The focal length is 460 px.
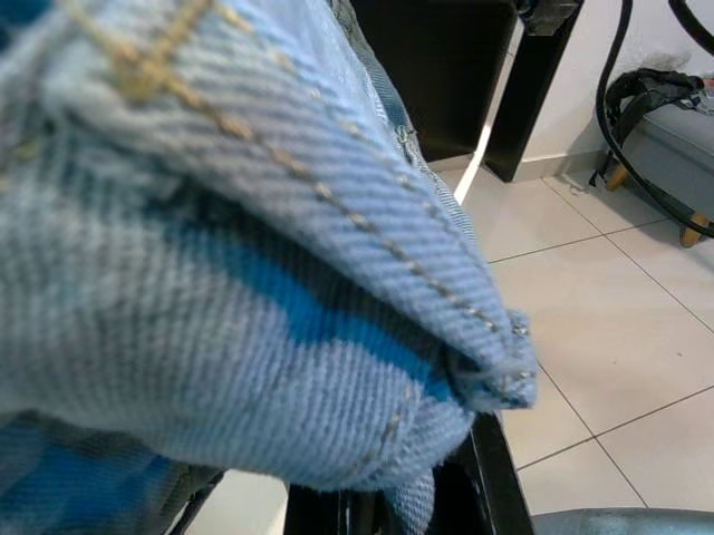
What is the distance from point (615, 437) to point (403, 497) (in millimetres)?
1097

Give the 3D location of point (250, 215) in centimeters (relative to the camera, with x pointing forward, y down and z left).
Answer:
(4.9, -0.6, 1.2)

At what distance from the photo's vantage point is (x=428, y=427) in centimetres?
5.6

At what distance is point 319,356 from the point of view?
5.2 centimetres

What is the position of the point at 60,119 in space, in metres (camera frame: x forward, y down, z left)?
(0.042, -0.014, 0.028)

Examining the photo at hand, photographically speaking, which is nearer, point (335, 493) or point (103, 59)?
point (103, 59)

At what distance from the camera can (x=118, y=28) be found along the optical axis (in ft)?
0.138

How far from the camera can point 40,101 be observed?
0.041m

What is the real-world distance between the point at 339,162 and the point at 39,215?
3.0 centimetres

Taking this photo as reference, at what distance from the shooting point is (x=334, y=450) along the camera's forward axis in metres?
0.052

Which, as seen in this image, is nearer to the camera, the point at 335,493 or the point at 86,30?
the point at 86,30

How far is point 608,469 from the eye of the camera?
903 millimetres

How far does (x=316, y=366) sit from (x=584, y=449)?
3.483ft

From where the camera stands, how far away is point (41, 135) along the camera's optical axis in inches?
1.66

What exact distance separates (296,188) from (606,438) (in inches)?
43.89

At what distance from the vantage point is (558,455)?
0.914 m

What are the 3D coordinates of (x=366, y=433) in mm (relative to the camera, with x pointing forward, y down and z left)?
(53, 20, -1)

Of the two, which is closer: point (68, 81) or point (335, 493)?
point (68, 81)

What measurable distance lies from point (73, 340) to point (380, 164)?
38mm

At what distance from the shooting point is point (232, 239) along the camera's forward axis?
0.160 feet
